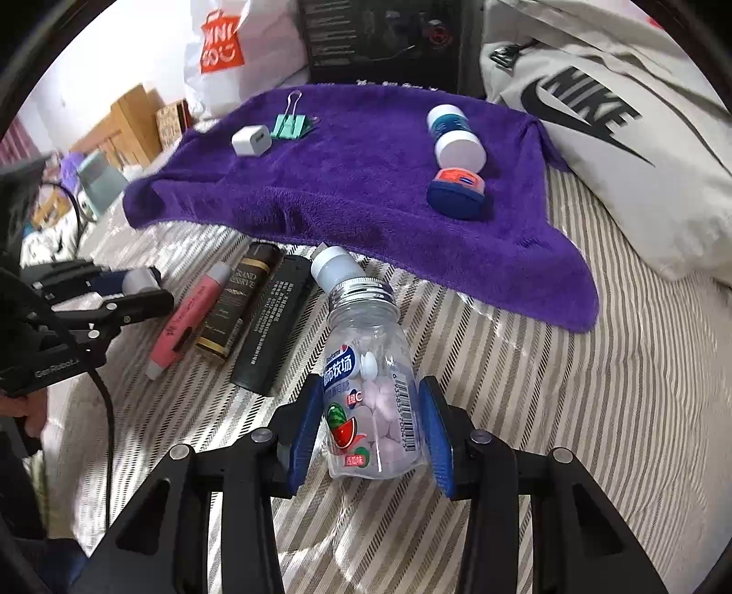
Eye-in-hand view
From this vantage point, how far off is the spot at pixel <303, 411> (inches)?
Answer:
3.3 in
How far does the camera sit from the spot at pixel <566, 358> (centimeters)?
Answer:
12.2 cm
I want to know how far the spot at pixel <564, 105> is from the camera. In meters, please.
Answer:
0.145 m
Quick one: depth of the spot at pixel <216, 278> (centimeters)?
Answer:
15.2 cm
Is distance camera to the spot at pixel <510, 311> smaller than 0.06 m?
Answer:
no
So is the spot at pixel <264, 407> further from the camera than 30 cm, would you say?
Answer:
no
